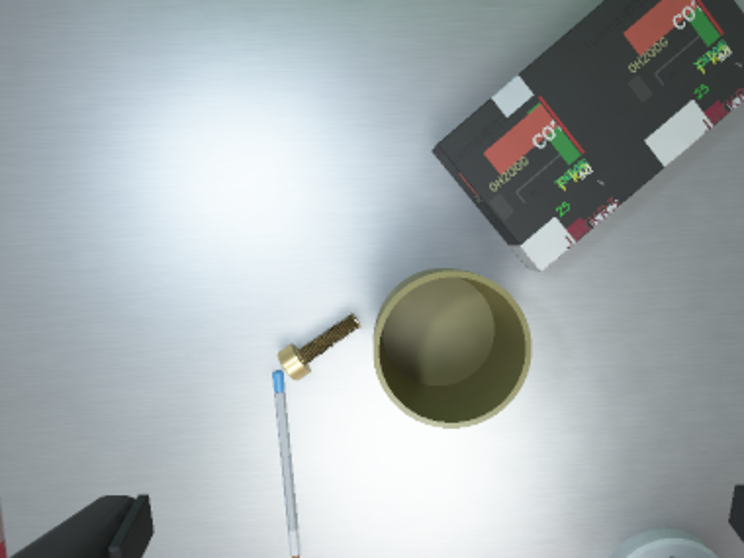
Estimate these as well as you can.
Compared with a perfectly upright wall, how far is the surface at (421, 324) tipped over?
90 degrees
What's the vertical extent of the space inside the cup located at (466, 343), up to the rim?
3.2 inches
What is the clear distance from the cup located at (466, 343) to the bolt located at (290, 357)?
0.4 inches
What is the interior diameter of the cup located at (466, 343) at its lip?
3.2 inches
